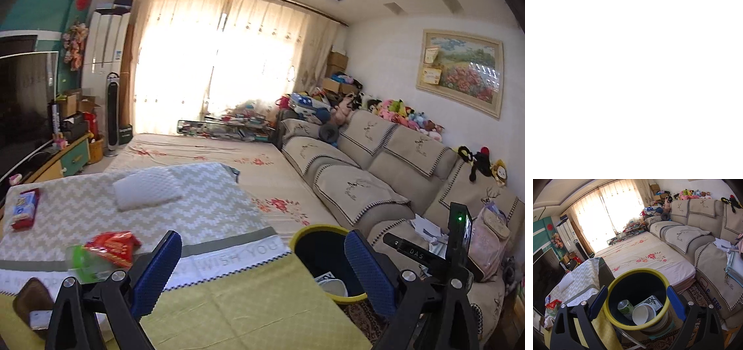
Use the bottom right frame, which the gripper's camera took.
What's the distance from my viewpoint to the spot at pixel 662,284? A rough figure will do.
26 centimetres or so.

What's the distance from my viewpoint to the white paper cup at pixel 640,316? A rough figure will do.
25 centimetres or so.

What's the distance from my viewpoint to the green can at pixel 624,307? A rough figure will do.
28 centimetres or so.

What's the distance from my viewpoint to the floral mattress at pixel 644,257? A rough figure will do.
126 centimetres or so.

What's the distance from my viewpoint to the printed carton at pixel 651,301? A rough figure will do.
33 centimetres or so.

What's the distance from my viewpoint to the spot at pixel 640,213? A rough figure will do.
229 centimetres or so.

